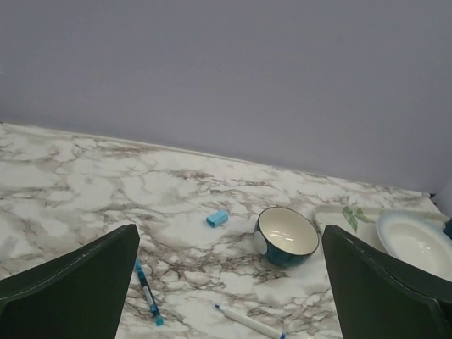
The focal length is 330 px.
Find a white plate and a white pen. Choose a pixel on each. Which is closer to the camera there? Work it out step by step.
White plate: pixel (412, 240), depth ~ 74.6 cm
White pen: pixel (240, 318), depth ~ 48.3 cm
Compare the depths: 48.3 < 74.6
Answer: white pen
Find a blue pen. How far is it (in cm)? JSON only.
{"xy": [153, 308], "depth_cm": 45.6}
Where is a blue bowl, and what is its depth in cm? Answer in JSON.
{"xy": [286, 239], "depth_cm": 61.7}
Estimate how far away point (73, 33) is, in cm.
59.0
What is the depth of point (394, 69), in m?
0.724
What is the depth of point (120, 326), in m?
0.430
